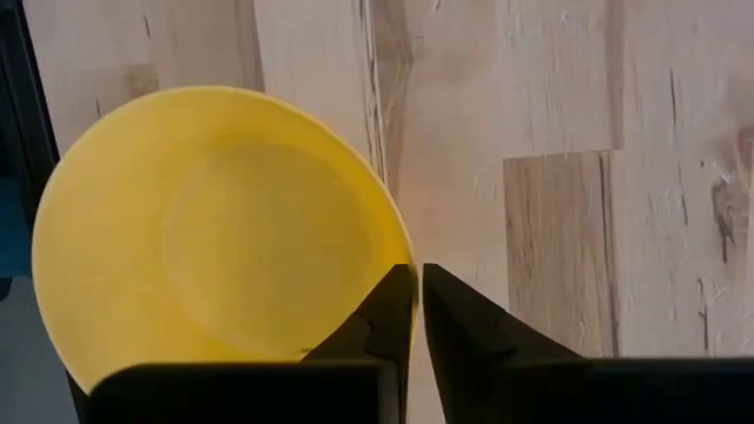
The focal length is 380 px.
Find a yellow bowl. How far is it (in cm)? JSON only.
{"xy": [220, 237], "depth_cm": 15.6}
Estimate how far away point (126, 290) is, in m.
0.144
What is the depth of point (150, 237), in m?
0.150
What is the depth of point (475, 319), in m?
0.071
